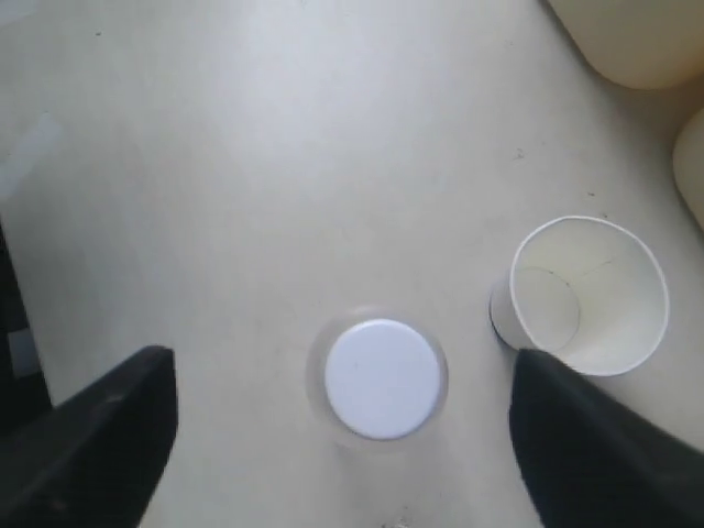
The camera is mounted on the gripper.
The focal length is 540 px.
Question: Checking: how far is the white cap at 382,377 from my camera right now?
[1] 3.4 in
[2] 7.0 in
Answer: 2

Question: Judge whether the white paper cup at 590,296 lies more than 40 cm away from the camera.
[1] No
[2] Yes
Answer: 1

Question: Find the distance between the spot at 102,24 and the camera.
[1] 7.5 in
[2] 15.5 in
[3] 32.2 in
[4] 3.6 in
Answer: 2

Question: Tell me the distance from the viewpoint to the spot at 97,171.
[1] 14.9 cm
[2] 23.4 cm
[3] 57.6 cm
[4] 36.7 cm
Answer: 4

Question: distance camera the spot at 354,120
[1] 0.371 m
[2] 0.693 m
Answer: 1

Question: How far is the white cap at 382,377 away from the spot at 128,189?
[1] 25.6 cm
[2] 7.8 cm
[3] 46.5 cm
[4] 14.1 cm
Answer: 1

